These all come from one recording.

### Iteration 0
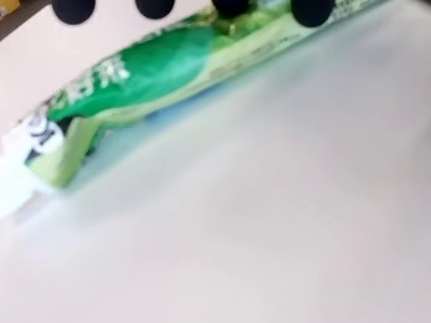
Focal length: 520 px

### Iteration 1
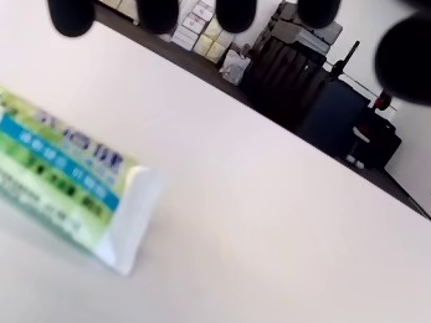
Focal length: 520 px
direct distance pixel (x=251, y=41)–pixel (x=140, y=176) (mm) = 5650
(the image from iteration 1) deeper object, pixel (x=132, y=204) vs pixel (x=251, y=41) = pixel (x=251, y=41)
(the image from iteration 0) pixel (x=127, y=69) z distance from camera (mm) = 141
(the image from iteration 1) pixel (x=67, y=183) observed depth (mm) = 138
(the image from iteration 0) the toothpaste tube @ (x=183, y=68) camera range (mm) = 142
